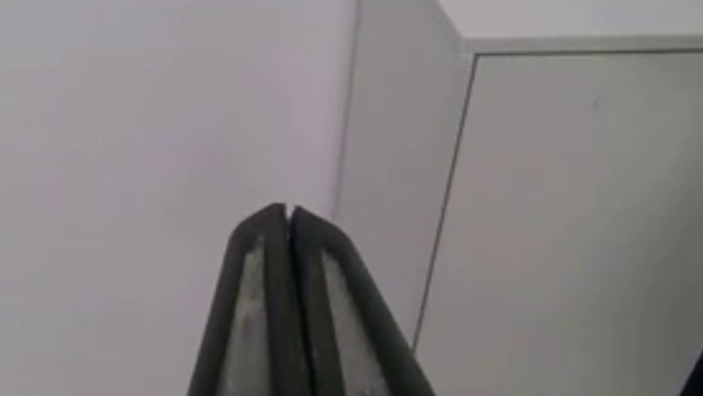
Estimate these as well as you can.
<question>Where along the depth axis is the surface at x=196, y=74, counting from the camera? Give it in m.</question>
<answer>The camera is 0.735 m from the surface at x=196, y=74.</answer>
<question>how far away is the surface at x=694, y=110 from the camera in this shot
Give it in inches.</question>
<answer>Maybe 20.7 in.</answer>
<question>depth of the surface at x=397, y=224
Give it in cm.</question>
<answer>The depth is 62.7 cm.</answer>
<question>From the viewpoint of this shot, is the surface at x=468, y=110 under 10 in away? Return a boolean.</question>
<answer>false</answer>
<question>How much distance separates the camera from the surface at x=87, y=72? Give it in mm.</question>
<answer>I'd estimate 710 mm.</answer>
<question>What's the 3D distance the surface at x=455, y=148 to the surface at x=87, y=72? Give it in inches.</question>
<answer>Estimated: 14.3 in.</answer>
